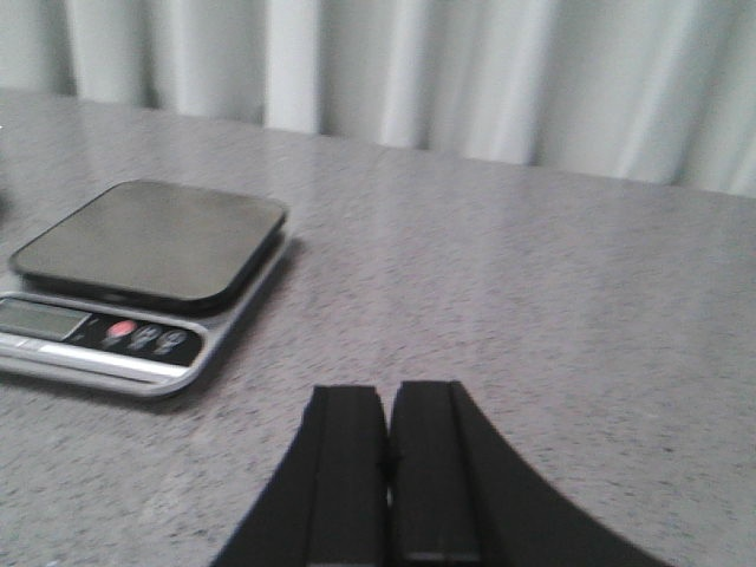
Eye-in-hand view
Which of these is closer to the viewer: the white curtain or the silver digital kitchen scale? silver digital kitchen scale
